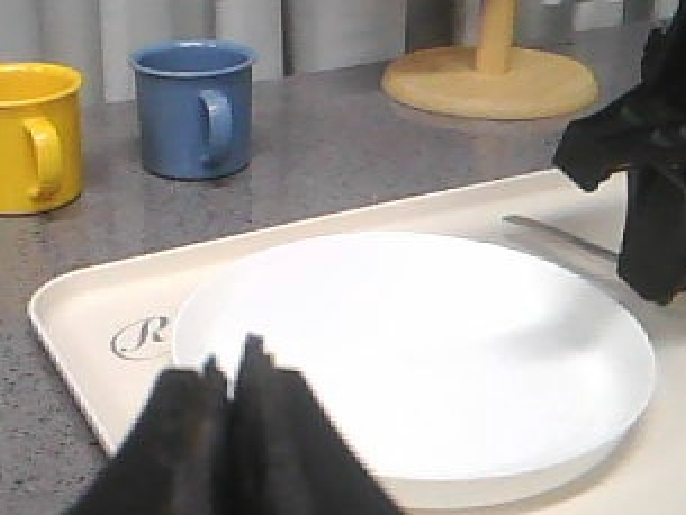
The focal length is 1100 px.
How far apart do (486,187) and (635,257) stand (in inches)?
5.58

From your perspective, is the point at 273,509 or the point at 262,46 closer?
the point at 273,509

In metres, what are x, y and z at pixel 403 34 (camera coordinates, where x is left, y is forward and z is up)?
(-0.049, 0.900, 0.182)

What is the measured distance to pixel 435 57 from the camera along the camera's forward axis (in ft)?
2.85

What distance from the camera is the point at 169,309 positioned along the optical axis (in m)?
0.50

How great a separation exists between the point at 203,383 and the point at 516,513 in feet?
0.91

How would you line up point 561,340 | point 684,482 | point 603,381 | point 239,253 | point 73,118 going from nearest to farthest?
1. point 684,482
2. point 603,381
3. point 561,340
4. point 239,253
5. point 73,118

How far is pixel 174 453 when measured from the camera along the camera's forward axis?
98mm

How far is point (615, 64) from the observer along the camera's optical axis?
2.928 ft

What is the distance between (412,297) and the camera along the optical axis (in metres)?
0.51

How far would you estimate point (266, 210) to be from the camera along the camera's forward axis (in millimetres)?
614

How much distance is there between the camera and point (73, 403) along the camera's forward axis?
0.43 metres

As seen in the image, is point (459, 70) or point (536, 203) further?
point (459, 70)

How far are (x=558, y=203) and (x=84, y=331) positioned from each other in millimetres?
279

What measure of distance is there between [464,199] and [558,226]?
0.05 metres

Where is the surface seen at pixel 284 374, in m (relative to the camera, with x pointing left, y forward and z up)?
(0.006, 0.119, -0.013)

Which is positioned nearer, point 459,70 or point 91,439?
point 91,439

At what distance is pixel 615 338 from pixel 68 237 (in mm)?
285

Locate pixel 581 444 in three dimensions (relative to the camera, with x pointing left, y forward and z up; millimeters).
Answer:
(-83, 406, -66)

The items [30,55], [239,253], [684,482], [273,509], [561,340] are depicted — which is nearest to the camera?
[273,509]

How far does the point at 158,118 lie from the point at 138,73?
30 mm

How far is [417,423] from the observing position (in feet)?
1.38

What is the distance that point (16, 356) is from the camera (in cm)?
46.5
